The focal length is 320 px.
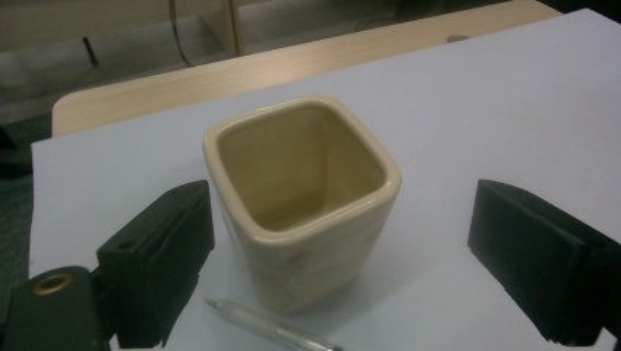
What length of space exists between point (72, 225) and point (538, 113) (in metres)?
0.464

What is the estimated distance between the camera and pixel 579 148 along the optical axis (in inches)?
12.63

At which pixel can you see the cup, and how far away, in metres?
[300,198], 0.238 metres

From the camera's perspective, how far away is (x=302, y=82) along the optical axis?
1.191 feet

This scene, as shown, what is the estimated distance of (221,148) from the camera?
16.5cm

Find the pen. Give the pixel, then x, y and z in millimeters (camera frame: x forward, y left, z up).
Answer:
(271,326), at (204, 24, -98)

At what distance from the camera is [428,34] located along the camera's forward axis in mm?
491

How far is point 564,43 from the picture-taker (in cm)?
45.3

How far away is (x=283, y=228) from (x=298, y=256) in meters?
0.108

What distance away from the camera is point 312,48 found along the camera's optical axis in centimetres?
44.7

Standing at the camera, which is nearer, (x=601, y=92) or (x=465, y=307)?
(x=465, y=307)

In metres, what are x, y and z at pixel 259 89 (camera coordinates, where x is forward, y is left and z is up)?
(0.351, 0.055, 0.094)

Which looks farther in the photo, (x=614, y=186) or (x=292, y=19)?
(x=292, y=19)

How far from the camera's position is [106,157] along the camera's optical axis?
282 millimetres

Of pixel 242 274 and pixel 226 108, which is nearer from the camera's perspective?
pixel 242 274

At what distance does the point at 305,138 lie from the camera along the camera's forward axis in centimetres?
19.7

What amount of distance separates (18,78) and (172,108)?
1.529 m

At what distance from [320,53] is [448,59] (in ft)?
0.560

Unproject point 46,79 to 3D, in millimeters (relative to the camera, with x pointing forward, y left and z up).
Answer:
(1363, 1141, 413)
